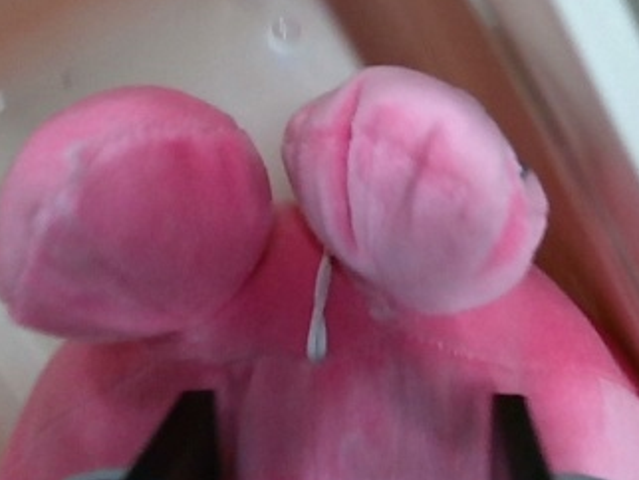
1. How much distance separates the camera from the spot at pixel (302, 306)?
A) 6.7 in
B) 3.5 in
A)
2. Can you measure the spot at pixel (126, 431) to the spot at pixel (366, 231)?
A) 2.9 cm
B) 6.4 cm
B)
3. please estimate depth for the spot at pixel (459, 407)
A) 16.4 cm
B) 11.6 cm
A)
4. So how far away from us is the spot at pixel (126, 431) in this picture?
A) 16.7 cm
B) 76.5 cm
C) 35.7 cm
A)
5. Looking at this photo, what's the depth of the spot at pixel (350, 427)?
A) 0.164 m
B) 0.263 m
A)
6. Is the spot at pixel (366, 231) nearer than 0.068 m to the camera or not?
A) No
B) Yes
A)
